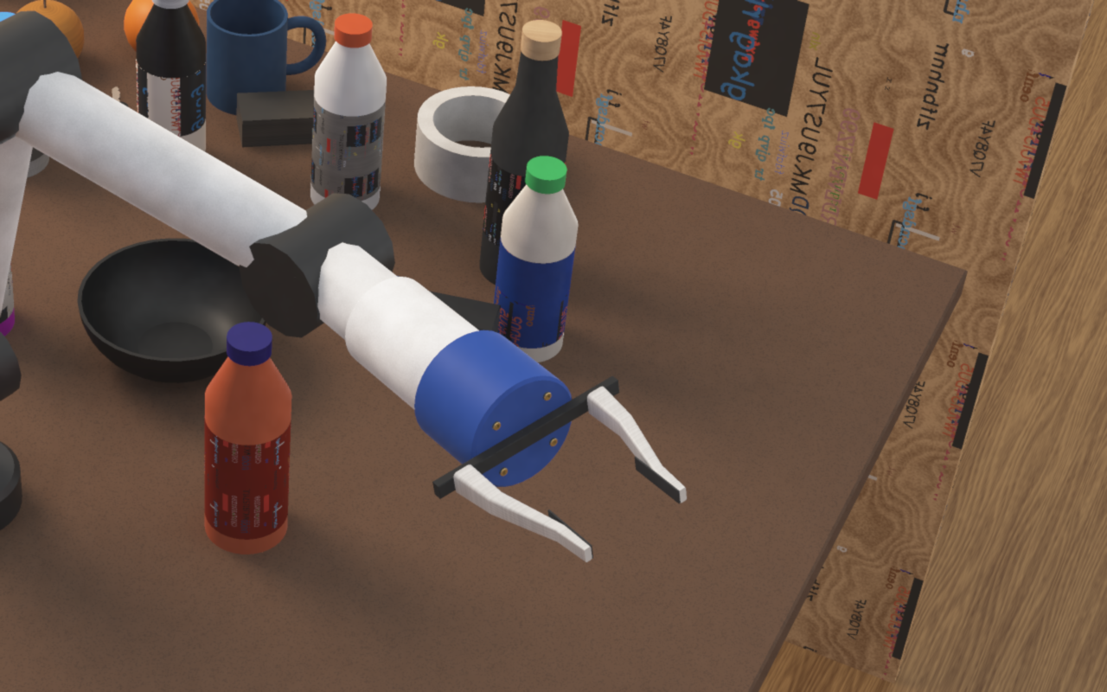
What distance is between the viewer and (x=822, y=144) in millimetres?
2297

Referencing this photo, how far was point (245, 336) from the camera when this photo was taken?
1.567m

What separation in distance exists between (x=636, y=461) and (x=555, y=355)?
62.4 cm

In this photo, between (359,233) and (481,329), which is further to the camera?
(481,329)

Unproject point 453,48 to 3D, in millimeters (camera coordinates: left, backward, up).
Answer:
(103, -2418, 306)

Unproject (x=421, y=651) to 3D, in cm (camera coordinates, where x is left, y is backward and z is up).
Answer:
(9.0, -160.8, -20.9)

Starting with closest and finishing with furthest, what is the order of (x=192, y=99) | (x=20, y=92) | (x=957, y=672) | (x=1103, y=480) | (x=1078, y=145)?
(x=20, y=92), (x=192, y=99), (x=957, y=672), (x=1103, y=480), (x=1078, y=145)

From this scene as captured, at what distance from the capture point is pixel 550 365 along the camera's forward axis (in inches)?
72.64

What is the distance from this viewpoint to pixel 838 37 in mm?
2220

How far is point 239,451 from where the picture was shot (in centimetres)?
159.5

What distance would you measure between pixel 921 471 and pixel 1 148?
1.333 metres

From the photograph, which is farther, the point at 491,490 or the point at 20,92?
the point at 20,92

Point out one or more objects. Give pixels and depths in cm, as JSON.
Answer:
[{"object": "mug", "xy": [252, 49], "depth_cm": 201.1}]

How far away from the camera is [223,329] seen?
6.002 feet

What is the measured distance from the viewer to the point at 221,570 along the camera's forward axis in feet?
5.403

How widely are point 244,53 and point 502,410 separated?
852 mm

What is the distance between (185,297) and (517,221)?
27.7cm

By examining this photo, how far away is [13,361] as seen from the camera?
159.0 cm
